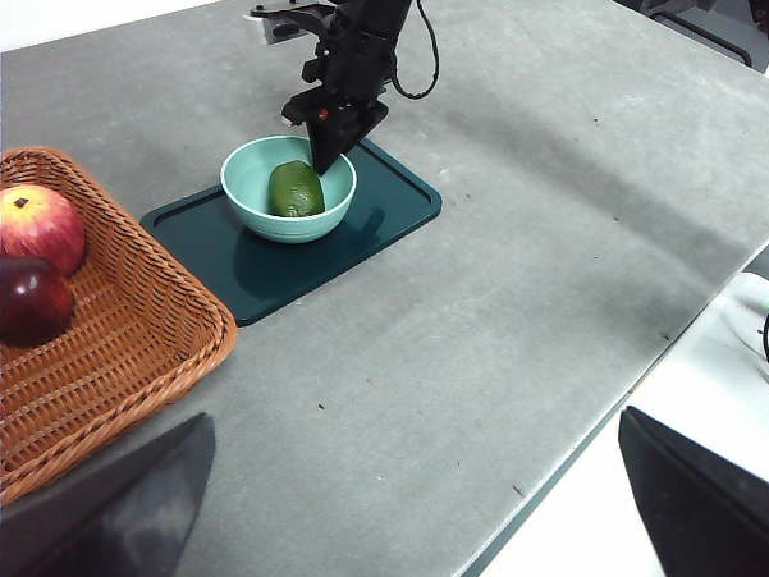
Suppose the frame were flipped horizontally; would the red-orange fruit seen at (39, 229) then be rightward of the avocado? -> Yes.
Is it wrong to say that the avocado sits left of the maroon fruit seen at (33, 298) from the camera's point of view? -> Yes.
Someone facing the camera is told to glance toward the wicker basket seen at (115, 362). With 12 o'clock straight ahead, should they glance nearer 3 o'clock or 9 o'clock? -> 3 o'clock.
